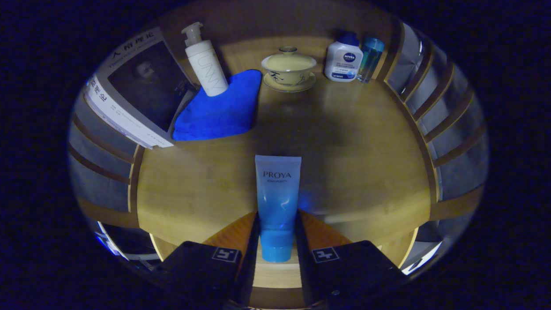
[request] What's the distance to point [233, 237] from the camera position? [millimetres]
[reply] 84 mm
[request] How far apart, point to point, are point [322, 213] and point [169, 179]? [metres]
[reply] 0.214 m
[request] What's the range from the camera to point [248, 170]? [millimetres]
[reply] 161 mm
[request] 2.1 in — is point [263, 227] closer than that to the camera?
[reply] no
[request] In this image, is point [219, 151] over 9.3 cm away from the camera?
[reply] yes
